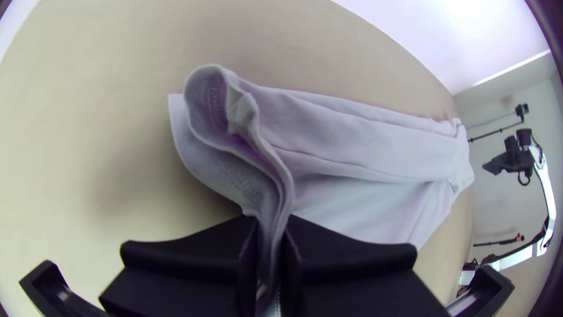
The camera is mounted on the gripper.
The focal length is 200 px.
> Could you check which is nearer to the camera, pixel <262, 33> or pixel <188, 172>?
pixel <188, 172>
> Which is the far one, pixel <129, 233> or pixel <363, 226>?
pixel <363, 226>
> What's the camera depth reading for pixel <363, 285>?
1.5 in
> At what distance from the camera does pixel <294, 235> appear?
2.5 in
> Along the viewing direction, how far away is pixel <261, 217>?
3.6 in
